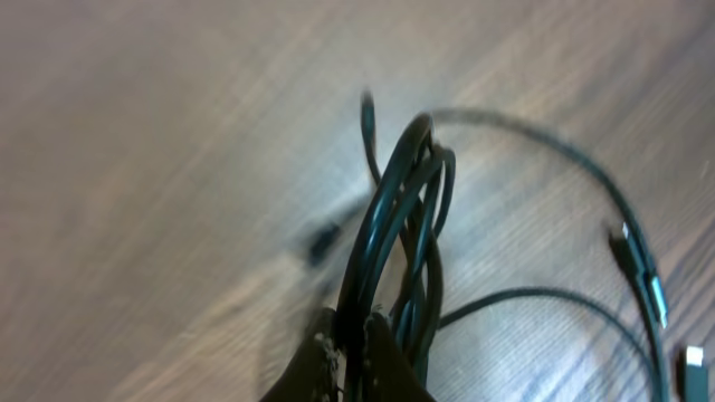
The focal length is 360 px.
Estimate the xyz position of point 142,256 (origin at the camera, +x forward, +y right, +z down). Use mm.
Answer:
(251, -150, 38)

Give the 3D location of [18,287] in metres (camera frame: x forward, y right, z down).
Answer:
(0.258, -0.244, 0.062)

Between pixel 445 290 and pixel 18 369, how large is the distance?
0.296m

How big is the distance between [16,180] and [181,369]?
19.1 cm

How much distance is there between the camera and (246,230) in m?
0.246

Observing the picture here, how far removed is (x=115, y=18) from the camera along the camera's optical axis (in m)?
0.279

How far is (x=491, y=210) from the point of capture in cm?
23.0

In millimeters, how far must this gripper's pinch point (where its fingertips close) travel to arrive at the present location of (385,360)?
29

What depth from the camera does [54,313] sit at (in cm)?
25.2

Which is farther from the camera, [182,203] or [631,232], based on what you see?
[182,203]

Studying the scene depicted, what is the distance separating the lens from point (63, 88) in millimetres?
276

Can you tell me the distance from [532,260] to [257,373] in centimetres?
18.8

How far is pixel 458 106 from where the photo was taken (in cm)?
24.1

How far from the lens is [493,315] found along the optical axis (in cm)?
22.2

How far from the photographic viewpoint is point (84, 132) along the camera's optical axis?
0.269 metres

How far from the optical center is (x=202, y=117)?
0.853 feet

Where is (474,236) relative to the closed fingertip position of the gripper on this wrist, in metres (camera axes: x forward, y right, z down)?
(0.134, 0.074, -0.012)

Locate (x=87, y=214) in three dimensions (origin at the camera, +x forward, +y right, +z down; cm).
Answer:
(26.0, -19.6, 1.0)

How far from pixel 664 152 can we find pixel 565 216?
0.073 m

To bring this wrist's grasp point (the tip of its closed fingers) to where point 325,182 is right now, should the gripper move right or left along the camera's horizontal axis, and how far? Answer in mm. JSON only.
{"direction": "left", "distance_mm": 21}

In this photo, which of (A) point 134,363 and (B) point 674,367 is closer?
(B) point 674,367

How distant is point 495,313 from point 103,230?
273mm

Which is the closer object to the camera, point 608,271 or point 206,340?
point 608,271

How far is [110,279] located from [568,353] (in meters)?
0.303

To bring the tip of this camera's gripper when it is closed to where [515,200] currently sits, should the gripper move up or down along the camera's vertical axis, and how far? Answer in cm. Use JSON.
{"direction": "up", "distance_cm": 3.4}
